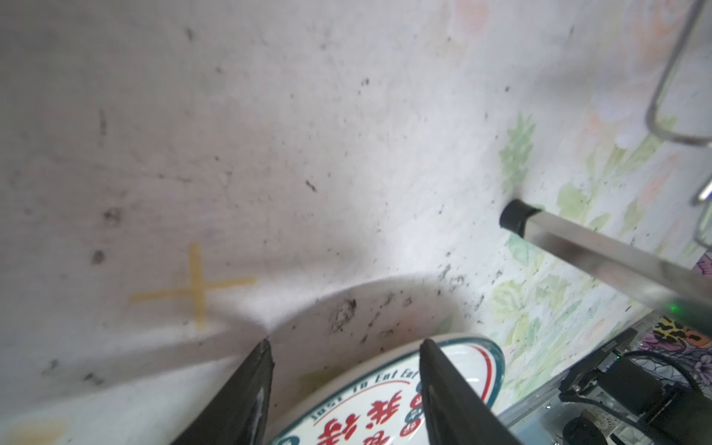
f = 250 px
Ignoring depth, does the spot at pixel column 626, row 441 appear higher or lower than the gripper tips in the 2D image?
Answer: Lower
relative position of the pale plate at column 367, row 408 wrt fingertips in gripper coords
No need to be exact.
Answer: Right 9 millimeters / down 51 millimeters / forward 9 millimeters
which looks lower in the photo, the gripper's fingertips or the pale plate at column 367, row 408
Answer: The pale plate at column 367, row 408
